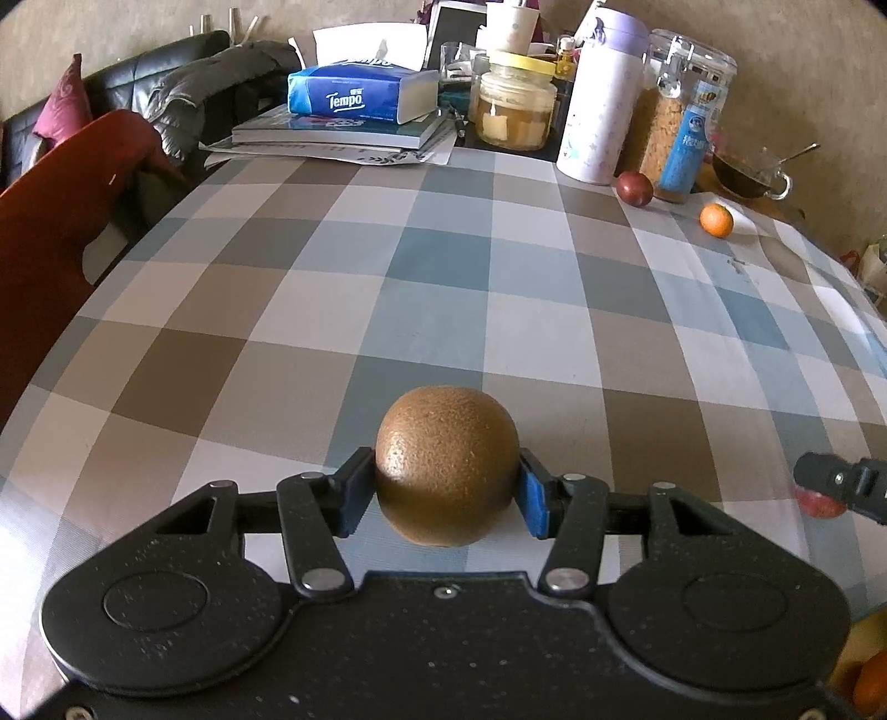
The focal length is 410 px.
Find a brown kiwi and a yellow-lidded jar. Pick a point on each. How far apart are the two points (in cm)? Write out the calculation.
Brown kiwi: pixel (447, 463), depth ≈ 11.7 cm
Yellow-lidded jar: pixel (516, 100), depth ≈ 37.9 cm
Gap across the image ≈ 31.9 cm
Depth gap = 37.9 − 11.7 = 26.2 cm
Distance = √(gap across the image² + depth gap²) = √(31.9² + 26.2²) = 41.3 cm
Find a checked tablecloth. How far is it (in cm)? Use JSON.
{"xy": [388, 277], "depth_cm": 25.1}
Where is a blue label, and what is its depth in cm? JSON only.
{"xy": [689, 117], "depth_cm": 31.1}
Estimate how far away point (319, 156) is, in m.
0.366
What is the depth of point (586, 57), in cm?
30.4
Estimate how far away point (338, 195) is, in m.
0.320
